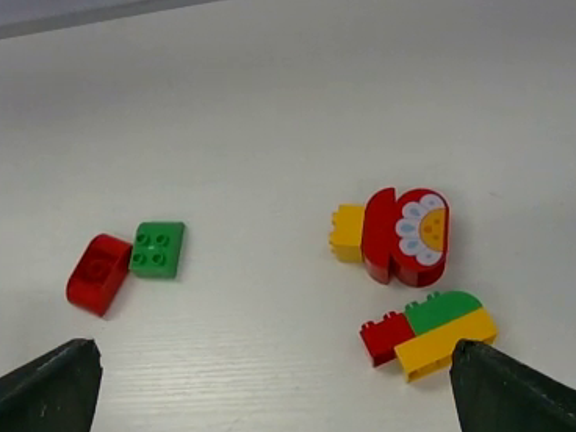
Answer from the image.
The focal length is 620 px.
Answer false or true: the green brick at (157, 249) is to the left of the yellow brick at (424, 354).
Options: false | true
true

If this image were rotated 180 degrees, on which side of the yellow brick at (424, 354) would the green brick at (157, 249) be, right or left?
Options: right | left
right

